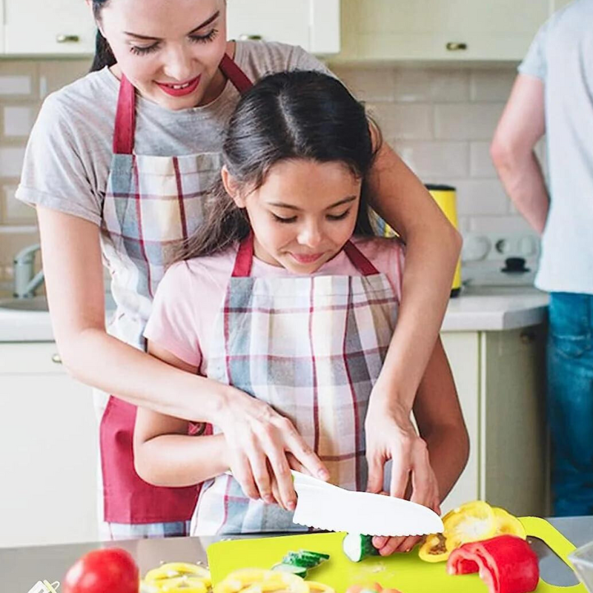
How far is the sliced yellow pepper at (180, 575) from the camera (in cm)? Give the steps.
Opposite edges: (142, 580), (211, 580)
Real size ≈ 7.3 cm
Apparent size = 211 - 142 = 69 px
Focal length ≈ 1580 px
Distance from the camera = focal length · real size / apparent size = 1580 · 7.3 / 69 = 167.2 cm
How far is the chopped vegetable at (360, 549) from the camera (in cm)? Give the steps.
Opposite edges: (343, 550), (377, 550)
Real size ≈ 3.7 cm
Apparent size = 377 - 343 = 34 px
Distance from the camera = focal length · real size / apparent size = 1580 · 3.7 / 34 = 171.9 cm
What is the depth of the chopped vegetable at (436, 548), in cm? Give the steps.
Opposite edges: (418, 552), (450, 552)
Real size ≈ 3.5 cm
Apparent size = 450 - 418 = 32 px
Distance from the camera = focal length · real size / apparent size = 1580 · 3.5 / 32 = 172.8 cm
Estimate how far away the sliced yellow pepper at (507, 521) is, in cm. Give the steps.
Opposite edges: (497, 534), (526, 534)
Real size ≈ 3.3 cm
Apparent size = 526 - 497 = 29 px
Distance from the camera = focal length · real size / apparent size = 1580 · 3.3 / 29 = 179.8 cm
